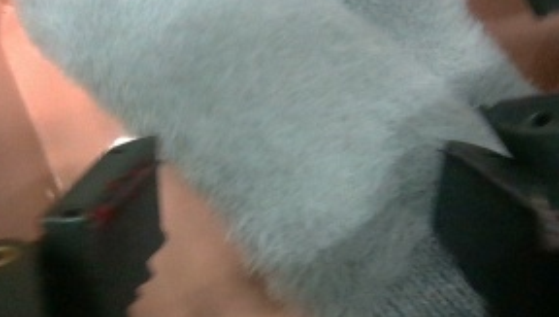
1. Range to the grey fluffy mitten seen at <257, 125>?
3.4 in
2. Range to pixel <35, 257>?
2.4 in
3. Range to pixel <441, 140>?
3.6 in
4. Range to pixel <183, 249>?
6.1 in
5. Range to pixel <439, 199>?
3.4 in
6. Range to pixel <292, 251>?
3.3 in
